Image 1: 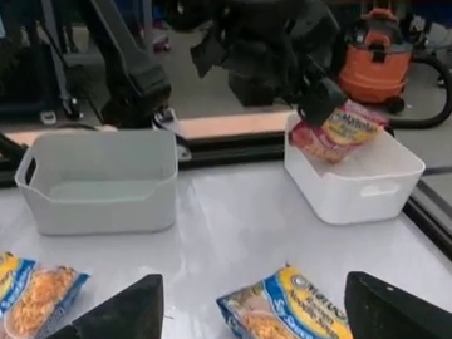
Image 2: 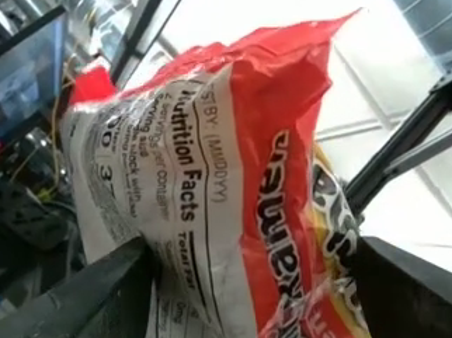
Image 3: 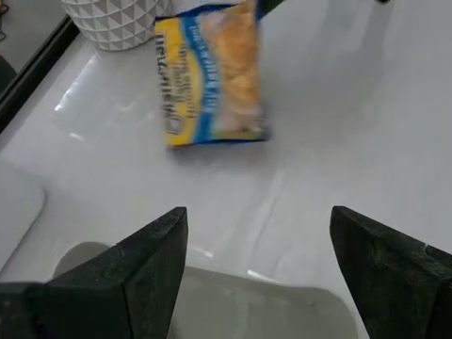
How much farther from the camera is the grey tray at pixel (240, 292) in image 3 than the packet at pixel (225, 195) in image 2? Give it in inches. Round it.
6 inches.
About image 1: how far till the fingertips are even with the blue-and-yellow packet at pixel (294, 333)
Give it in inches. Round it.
9 inches.
